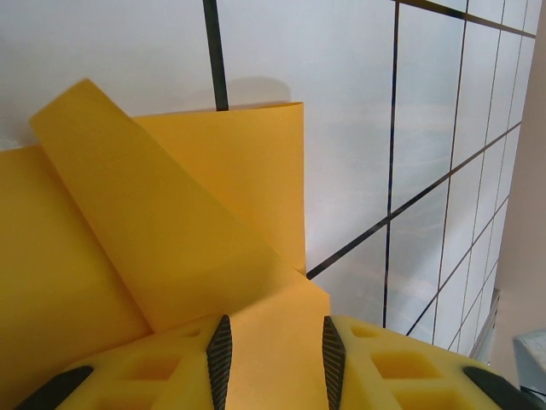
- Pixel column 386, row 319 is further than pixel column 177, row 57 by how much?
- 12.4 centimeters
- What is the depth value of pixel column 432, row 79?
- 18.4 centimeters
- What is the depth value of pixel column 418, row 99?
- 17.5 centimeters
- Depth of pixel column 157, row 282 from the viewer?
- 7.6 centimeters
